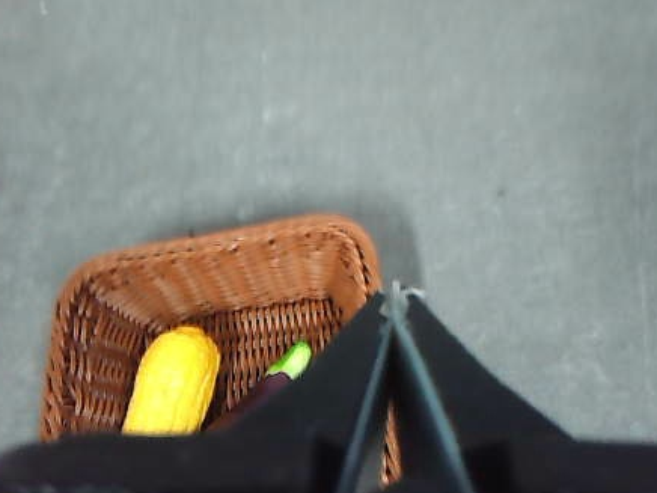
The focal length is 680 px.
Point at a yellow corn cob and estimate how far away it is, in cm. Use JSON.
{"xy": [180, 362], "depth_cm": 38.4}
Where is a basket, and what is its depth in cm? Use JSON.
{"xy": [273, 284], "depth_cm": 43.1}
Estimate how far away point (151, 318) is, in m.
0.435
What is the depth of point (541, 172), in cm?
47.6
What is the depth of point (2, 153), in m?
0.529
